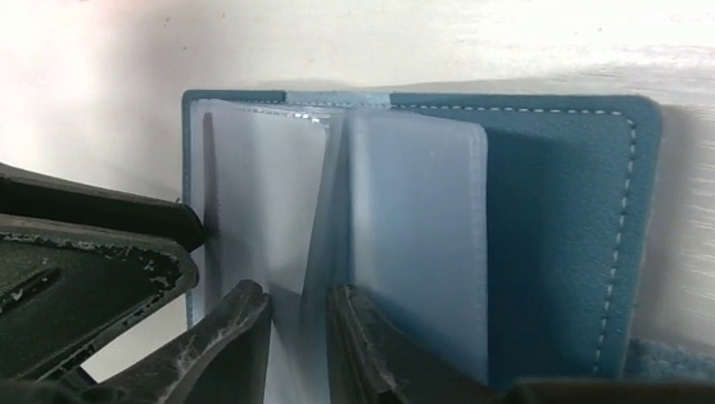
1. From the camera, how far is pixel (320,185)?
~13.9 cm
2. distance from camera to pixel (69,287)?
~14.0 cm
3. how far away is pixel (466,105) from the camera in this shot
~12.3 cm
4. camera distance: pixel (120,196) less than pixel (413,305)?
No
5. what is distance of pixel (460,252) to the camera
~11.5 cm
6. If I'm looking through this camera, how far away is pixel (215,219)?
~18.1 cm
